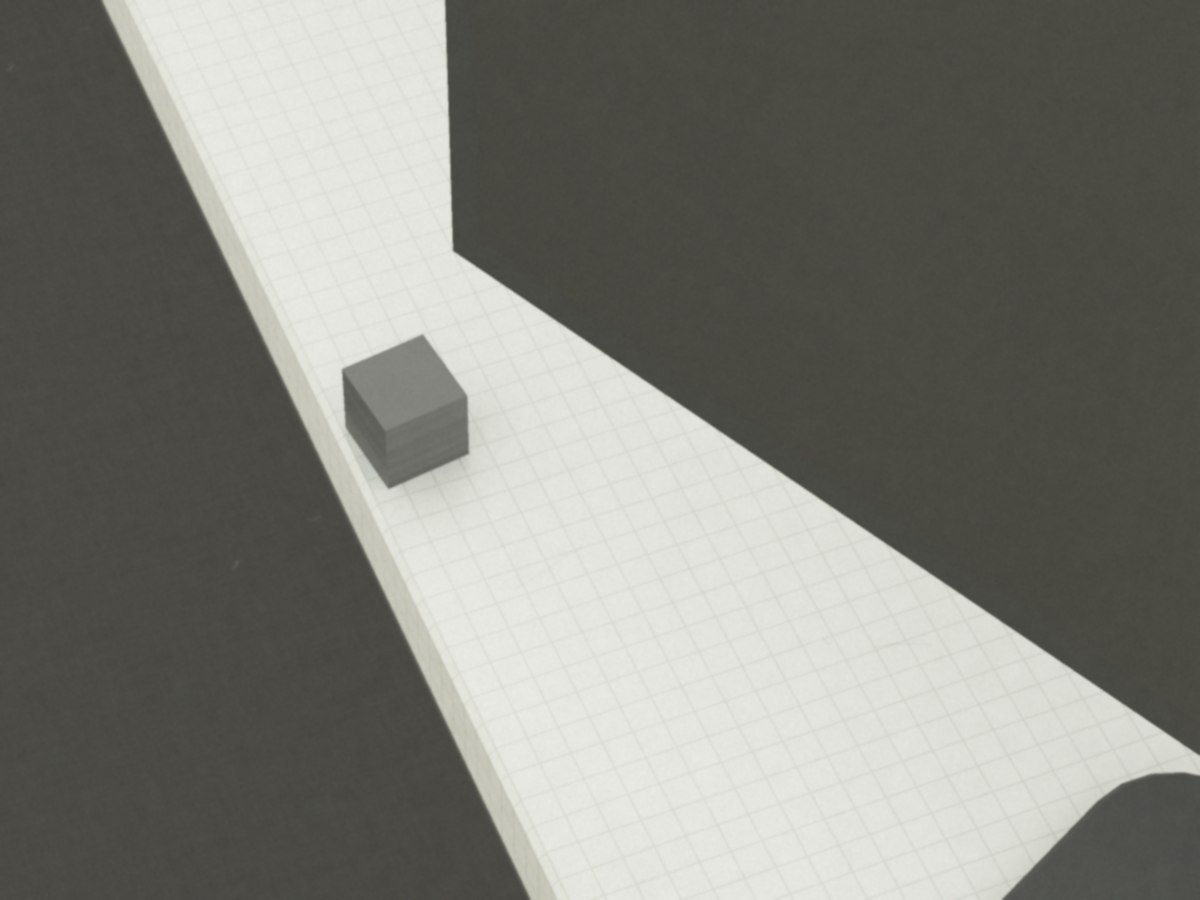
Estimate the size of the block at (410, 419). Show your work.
Physical span: about 3.3 cm
Endpoints: (380, 352), (432, 469)
Span in the image = sqrt((432 - 380)^2 + (469 - 352)^2) = 128 px
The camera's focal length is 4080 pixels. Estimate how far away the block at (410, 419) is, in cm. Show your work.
Distance from the camera = focal length * physical span / span in the image = 4080 * 3.3 / 128 = 105.2 cm
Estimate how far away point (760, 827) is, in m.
0.98
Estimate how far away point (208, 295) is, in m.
2.02
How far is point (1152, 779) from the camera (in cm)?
98.0
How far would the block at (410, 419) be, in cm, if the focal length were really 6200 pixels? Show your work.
Distance from the camera = focal length * physical span / span in the image = 6200 * 3.3 / 128 = 159.8 cm
